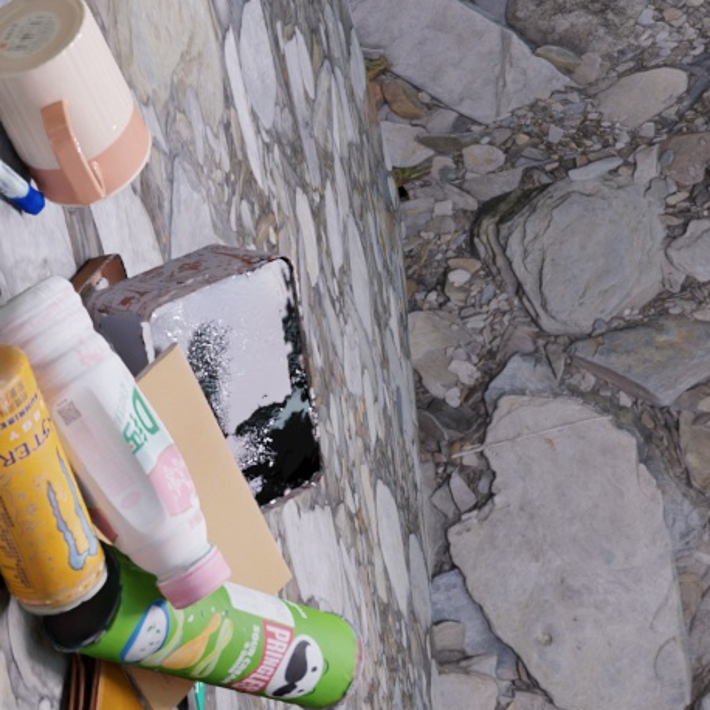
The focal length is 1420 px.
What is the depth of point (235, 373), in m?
0.930
